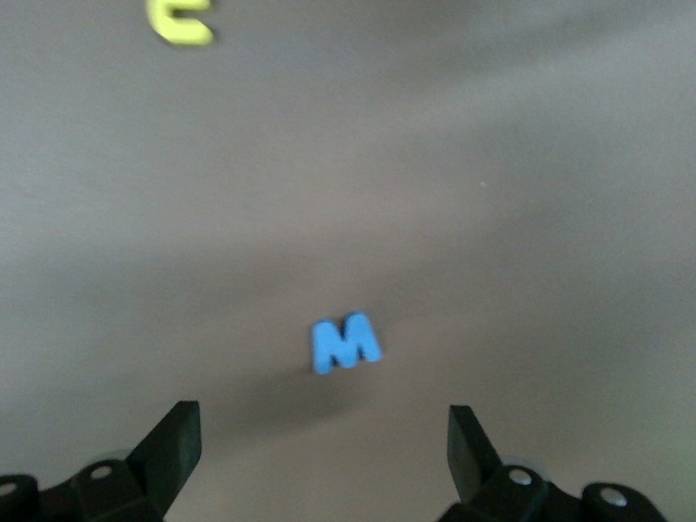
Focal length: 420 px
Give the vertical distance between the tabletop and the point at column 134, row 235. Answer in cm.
It's 0.0 cm up.

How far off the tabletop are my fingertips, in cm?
The drop is 7.9 cm.

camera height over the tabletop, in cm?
The camera is at 22.3 cm.

